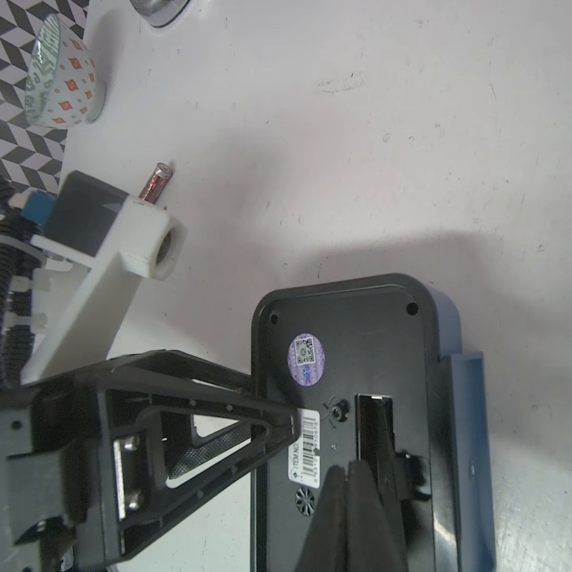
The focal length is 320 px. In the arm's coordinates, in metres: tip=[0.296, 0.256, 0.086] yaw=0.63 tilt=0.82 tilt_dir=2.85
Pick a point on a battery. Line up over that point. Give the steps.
Battery: pixel (155, 186)
Where the gripper would land: (371, 443)
Error right in the image ~ -0.217 m
Error up in the image ~ 0.172 m
Image right, in the arm's axes = (cos(yaw), sin(yaw)) = (cos(0.63), sin(0.63)) = (0.808, 0.589)
Image up, in the arm's axes = (-sin(yaw), cos(yaw)) = (-0.589, 0.808)
Move = error right * image right + error up * image up = -0.217 * (0.808, 0.589) + 0.172 * (-0.589, 0.808) = (-0.277, 0.011) m
New position = tip + move = (0.296, 0.256) + (-0.277, 0.011) = (0.019, 0.267) m
Distance to move = sqrt((-0.277)**2 + 0.011**2) = 0.277 m
Lined up before the move (within 0.02 m)? 0.277 >= 0.02, so no
